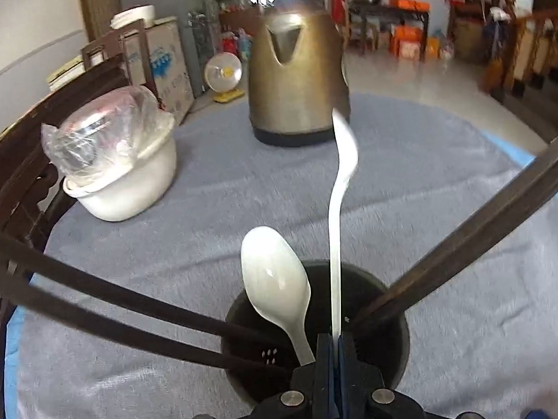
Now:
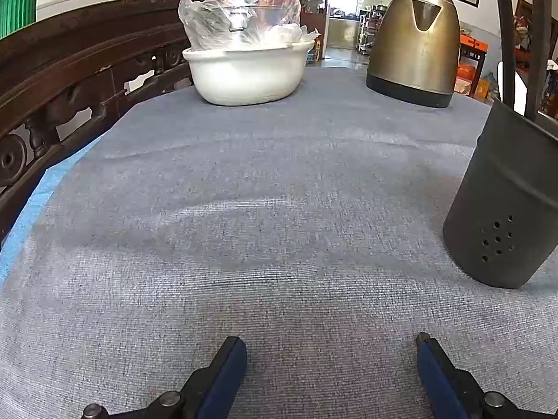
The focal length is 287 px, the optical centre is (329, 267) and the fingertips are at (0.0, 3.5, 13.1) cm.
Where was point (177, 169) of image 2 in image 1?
[85, 335]
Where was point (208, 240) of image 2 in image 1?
[114, 414]
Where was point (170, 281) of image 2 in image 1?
out of view
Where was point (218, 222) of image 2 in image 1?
[117, 396]
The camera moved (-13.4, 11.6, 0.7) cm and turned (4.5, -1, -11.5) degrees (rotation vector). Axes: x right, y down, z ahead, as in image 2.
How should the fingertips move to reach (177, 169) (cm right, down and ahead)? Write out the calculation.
Match in image 1: (85, 335)
Lens distortion: too large to triangulate
Estimated depth: about 20.7 cm
Right of the camera: about -12.9 cm
Down from the camera: about -8.3 cm
Offset = (right, down, depth) - fingertips = (-12.9, -8.3, 20.7) - (0.0, 3.5, 13.1) = (-12.9, -11.8, 7.6) cm
Would closing now pinch that exact spot? no
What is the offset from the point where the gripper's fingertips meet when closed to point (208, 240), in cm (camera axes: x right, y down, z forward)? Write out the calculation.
Match in image 1: (114, 414)
Lens distortion: too large to triangulate
Estimated depth: about 16.0 cm
Right of the camera: about -7.2 cm
Down from the camera: about -1.7 cm
Offset = (right, down, depth) - fingertips = (-7.2, -1.7, 16.0) - (0.0, 3.5, 13.1) = (-7.2, -5.2, 2.9) cm
Would closing now pinch that exact spot? no
